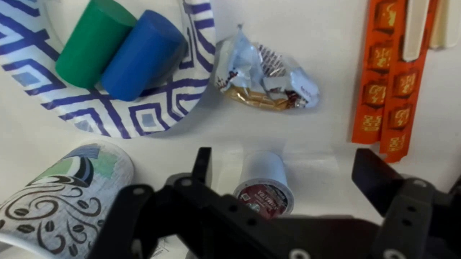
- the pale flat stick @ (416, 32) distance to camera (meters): 0.164
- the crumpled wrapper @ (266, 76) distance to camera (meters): 0.183
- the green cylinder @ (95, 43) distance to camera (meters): 0.176
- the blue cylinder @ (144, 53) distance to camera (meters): 0.174
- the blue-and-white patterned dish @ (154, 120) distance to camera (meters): 0.191
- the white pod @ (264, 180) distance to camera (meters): 0.198
